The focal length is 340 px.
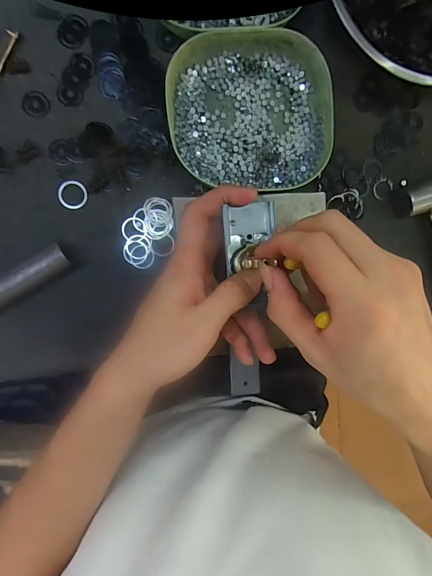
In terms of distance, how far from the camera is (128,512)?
0.29 m

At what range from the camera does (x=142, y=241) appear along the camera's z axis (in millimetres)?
332

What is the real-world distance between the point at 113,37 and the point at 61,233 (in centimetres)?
18.5

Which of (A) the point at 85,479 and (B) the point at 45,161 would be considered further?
(B) the point at 45,161

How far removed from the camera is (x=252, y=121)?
0.33 meters

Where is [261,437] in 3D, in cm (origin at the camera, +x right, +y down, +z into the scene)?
(4.8, 15.9, 36.5)

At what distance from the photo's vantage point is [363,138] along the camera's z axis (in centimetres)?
35.4

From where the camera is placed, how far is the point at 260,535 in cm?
25.7

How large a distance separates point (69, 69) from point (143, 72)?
0.07 metres

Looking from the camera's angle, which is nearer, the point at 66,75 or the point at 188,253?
the point at 188,253

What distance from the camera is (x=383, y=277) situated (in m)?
0.19

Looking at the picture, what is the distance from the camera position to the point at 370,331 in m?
0.18

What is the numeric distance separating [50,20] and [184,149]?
0.527 feet

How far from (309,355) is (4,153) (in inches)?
12.20

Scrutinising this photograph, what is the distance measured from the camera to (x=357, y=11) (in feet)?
1.08

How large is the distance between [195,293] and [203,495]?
18.1cm

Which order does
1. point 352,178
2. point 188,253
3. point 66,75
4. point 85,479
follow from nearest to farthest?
1. point 188,253
2. point 85,479
3. point 66,75
4. point 352,178

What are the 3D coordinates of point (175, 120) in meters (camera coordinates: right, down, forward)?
(-0.037, -0.153, 0.316)

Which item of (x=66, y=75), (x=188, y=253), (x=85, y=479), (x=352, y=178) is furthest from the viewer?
(x=352, y=178)

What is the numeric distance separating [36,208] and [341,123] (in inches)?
12.08

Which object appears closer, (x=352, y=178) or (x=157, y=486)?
(x=157, y=486)

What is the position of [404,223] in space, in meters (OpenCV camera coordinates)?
(0.201, -0.069, 0.367)

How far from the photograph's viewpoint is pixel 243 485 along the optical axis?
0.31m
